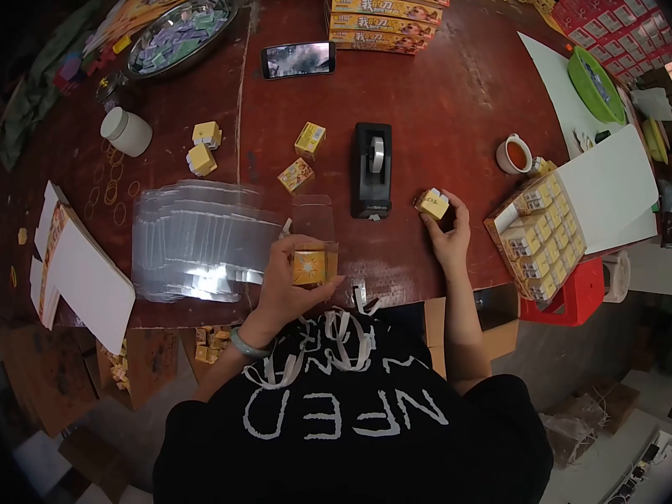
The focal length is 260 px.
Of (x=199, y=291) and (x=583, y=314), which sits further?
(x=583, y=314)

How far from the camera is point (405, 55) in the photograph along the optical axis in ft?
1.45

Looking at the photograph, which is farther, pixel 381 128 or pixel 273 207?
pixel 273 207

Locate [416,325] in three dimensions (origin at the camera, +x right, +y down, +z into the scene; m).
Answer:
(0.163, 0.150, 0.492)

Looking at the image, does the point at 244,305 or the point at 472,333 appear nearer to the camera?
the point at 472,333

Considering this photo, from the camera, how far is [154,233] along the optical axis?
386mm

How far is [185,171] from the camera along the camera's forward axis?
0.41m

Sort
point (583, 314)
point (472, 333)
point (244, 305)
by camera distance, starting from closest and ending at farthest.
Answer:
point (472, 333) → point (244, 305) → point (583, 314)

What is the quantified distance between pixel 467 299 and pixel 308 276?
0.26 m

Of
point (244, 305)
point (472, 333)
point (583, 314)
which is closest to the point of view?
point (472, 333)

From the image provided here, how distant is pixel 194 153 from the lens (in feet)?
1.23

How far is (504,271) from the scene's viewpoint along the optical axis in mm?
454

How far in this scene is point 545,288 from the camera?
37.2 cm

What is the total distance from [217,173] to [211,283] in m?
0.20

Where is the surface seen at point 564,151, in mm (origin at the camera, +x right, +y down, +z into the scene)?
(624, -286, 459)

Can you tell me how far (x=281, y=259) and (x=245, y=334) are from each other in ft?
0.42

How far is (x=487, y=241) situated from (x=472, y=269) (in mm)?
68

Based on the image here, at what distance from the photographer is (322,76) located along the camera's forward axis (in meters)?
0.43

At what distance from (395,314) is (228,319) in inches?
12.16

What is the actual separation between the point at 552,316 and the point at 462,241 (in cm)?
84.7

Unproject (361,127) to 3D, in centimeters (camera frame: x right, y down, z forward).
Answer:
(3.8, -19.9, 37.5)

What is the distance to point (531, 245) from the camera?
36.9cm

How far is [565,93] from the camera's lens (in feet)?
1.48
